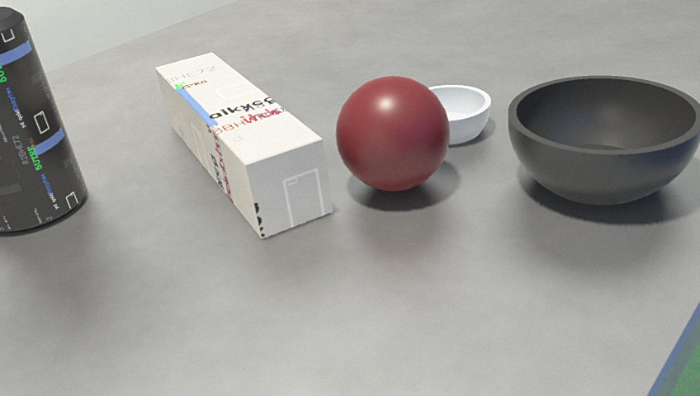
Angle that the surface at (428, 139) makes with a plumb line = 14 degrees
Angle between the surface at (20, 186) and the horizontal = 90 degrees
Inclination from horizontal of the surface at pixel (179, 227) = 0 degrees
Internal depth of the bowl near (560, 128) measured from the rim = 0.037 m
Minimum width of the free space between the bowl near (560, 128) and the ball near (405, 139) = 0.033 m
